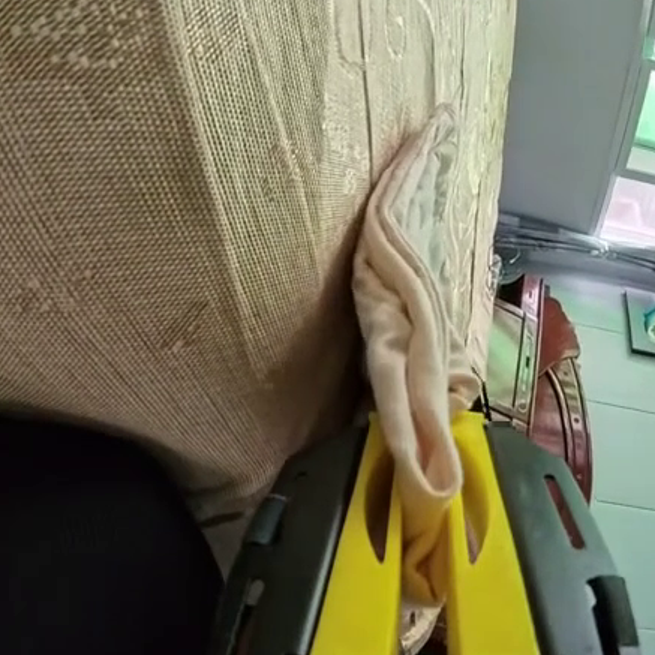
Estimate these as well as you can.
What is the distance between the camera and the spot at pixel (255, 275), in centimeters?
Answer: approximately 18.3 cm
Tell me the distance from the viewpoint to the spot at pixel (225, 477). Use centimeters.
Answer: approximately 22.9 cm
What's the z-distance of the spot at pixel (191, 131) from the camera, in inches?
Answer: approximately 5.3 in
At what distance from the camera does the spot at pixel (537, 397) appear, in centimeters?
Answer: approximately 221.3 cm
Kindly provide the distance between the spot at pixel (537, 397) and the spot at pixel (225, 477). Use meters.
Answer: approximately 2.370 m
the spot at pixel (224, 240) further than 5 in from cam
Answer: yes
